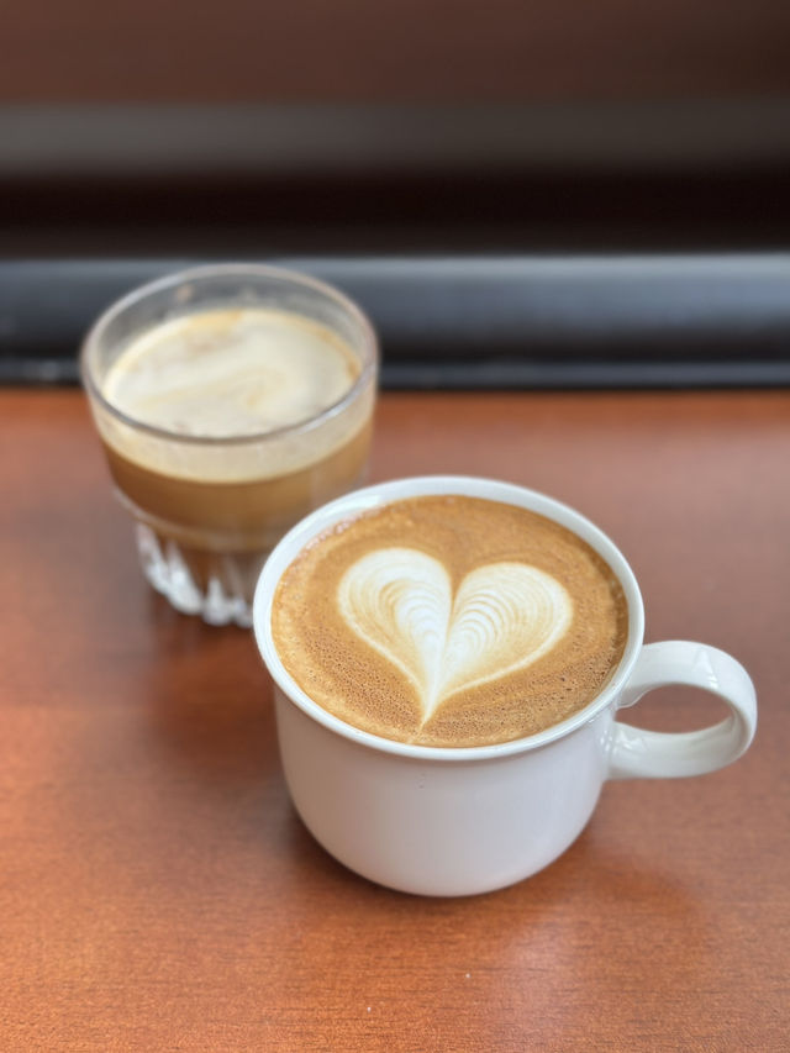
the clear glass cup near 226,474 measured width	7.5 cm
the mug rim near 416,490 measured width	9.4 cm
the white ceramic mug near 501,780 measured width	10.7 cm
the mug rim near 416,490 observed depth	46.2 cm
